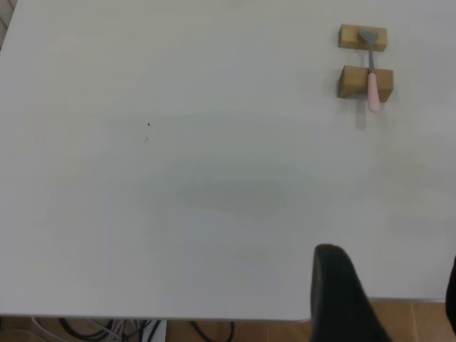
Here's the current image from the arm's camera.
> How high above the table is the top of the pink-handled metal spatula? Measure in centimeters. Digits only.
4
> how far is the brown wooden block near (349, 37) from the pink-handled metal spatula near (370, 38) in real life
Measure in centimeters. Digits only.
3
